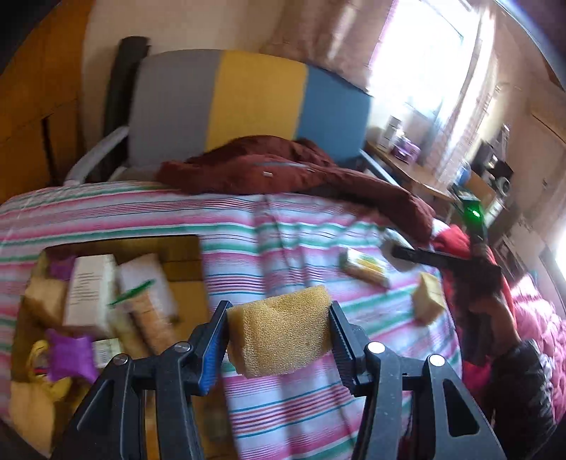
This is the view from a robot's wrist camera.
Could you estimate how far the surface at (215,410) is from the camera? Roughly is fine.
Around 173 mm
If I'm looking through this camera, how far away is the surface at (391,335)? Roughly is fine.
Around 286 mm
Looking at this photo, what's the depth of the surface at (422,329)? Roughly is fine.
Around 306 mm
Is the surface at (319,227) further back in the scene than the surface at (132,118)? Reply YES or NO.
NO
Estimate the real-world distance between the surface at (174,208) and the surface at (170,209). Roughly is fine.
Around 9 mm
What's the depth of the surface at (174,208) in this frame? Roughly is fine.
Around 364 mm
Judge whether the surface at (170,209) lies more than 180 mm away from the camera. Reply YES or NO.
YES
